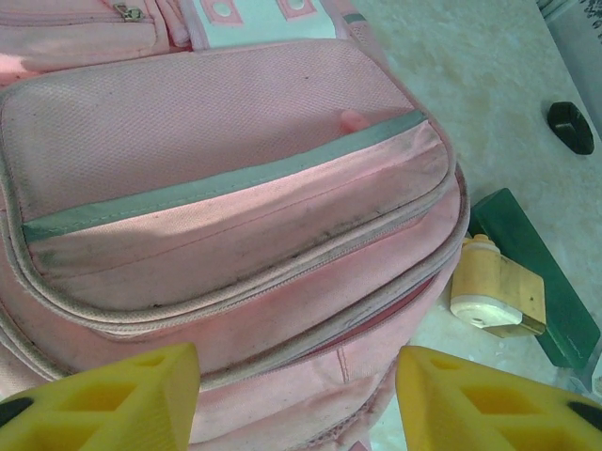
Along the gripper's own up/down axis, how far is the pink backpack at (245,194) from the gripper's pointing line? Report lengths in cm. up 1.5 centimetres
What is the forward (approach-axis) distance from the jaw tips to the green case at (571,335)? Report lengths in cm. 23.1 centimetres
Estimate how far from the lens the pink backpack is. Report lengths in cm. 16.0 centimetres
In the left-right direction, how far is the green case from the fingers? Report lengths in cm. right 29.0 centimetres
